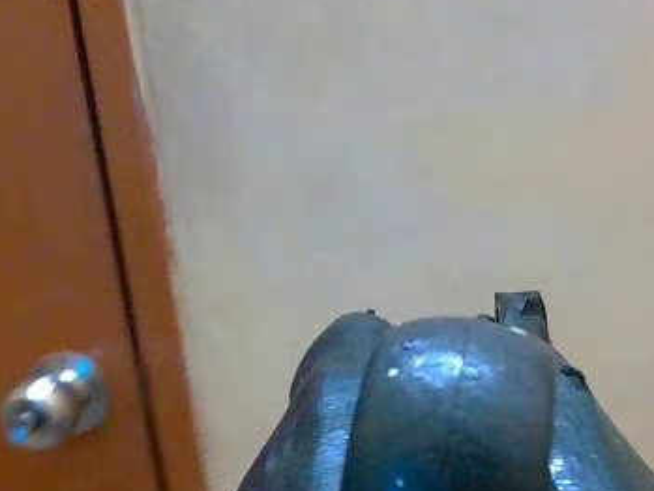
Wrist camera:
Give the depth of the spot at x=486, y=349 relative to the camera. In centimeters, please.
6.4 centimeters
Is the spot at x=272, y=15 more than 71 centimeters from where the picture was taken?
no
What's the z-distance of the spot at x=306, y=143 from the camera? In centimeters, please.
51.5 centimeters
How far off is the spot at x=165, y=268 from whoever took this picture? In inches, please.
21.5 inches
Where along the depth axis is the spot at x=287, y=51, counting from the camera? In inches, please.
20.1 inches
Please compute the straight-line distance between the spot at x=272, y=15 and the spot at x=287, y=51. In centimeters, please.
2.4 centimeters
